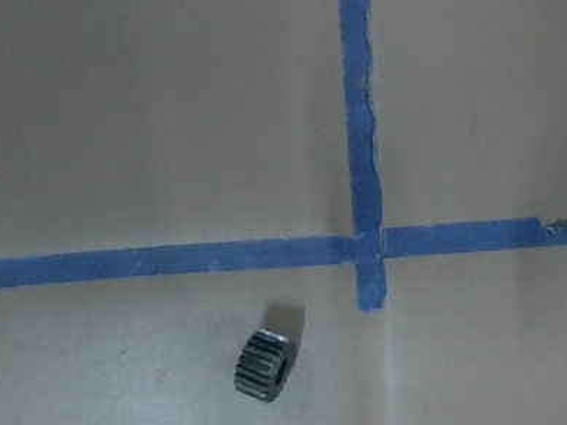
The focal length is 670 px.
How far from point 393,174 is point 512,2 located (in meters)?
0.064

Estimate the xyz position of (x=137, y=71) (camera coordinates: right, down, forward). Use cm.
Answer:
(-4.7, -4.5, 21.9)

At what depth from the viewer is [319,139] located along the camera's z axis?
0.712ft

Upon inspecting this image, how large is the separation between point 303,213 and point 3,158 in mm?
101

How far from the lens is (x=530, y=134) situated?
8.35 inches

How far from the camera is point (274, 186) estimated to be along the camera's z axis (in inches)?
8.67

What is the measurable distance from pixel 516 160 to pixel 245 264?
0.307 feet

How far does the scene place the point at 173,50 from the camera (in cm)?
21.7

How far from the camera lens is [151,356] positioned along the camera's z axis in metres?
0.231

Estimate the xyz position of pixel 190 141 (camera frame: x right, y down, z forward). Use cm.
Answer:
(-3.0, -2.3, 22.0)

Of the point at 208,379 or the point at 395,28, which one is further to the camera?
the point at 208,379

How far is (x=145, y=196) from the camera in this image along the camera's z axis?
22.4 cm

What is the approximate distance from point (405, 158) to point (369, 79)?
2.8cm

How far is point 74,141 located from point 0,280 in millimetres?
55

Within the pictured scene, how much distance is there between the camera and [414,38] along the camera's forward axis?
0.692 ft

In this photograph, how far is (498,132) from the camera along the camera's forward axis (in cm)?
21.3

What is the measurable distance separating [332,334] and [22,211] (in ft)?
0.367

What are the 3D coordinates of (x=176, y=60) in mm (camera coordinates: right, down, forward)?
(-34, -49, 217)

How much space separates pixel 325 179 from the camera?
0.718 feet

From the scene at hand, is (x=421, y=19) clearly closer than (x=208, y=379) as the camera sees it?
Yes
